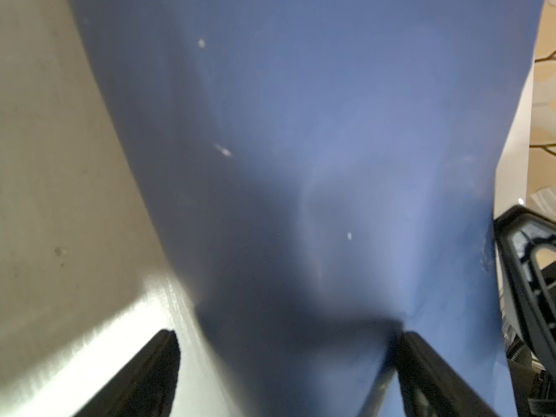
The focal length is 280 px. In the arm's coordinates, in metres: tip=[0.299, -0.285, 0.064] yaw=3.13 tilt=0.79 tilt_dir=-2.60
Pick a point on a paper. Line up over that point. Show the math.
Paper: at (322, 110)
Going straight down, the gripper lands at: (220, 296)
Error right in the image ≈ -0.021 m, after correcting for the viewing angle (in raw pixels, the point is right of the landing spot)
Error up in the image ≈ 0.067 m
Image right, in the arm's axes = (cos(yaw), sin(yaw)) = (cos(3.13), sin(3.13)) = (-1.000, 0.012)
Image up, in the arm's axes = (-sin(yaw), cos(yaw)) = (-0.012, -1.000)
Move = error right × image right + error up × image up = -0.021 × (-1.000, 0.012) + 0.067 × (-0.012, -1.000) = (0.020, -0.067) m
New position = tip + move = (0.299, -0.285) + (0.020, -0.067) = (0.319, -0.352) m
Distance to move = √(0.020² + (-0.067)²) = 0.070 m
Lined up before the move (within 0.02 m)? 0.070 ≥ 0.02, so no
